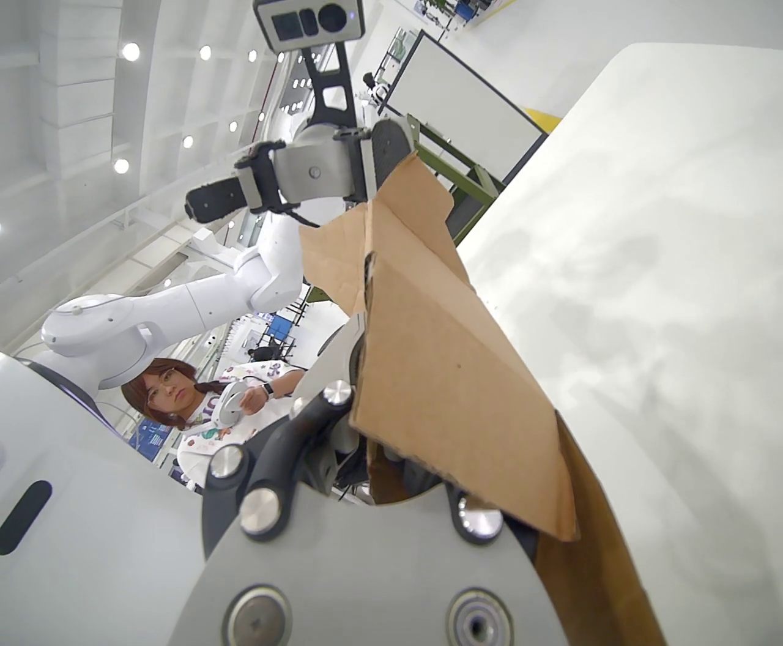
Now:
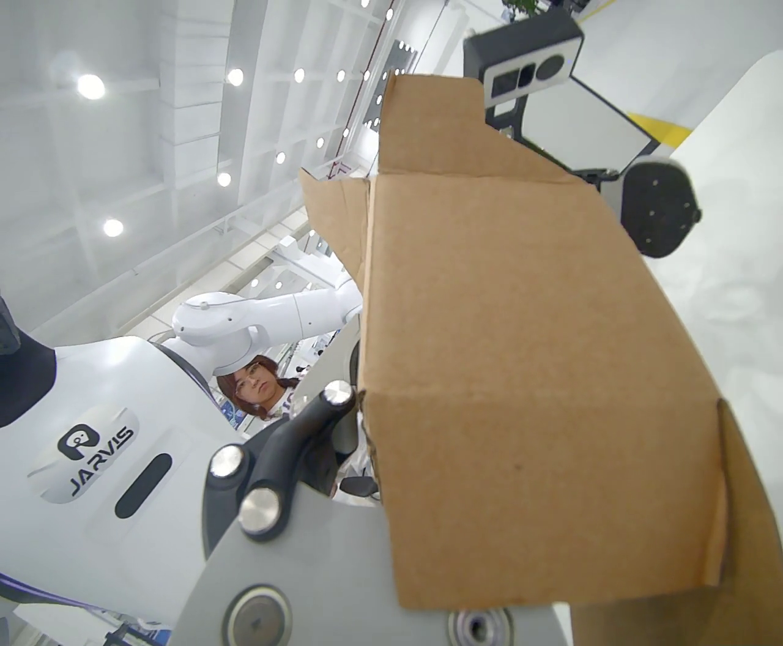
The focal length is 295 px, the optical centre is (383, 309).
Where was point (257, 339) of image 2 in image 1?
[152, 340]
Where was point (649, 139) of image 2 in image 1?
[541, 132]
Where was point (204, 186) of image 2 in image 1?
[97, 174]
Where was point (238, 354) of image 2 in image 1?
[130, 360]
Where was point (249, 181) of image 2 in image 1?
[152, 167]
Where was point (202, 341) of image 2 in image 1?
[78, 350]
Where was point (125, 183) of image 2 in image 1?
[0, 175]
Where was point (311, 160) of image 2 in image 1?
[223, 145]
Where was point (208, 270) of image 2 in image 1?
[108, 271]
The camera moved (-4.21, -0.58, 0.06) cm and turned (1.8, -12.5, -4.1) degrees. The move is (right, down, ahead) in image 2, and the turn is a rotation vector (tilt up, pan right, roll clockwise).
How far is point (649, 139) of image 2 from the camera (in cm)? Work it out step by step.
In image 1: (541, 132)
Lens distortion: too large to triangulate
Estimated depth: about 98.6 cm
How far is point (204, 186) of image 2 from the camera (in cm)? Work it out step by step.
In image 1: (97, 174)
Lens distortion: too large to triangulate
Estimated depth: about 476.5 cm
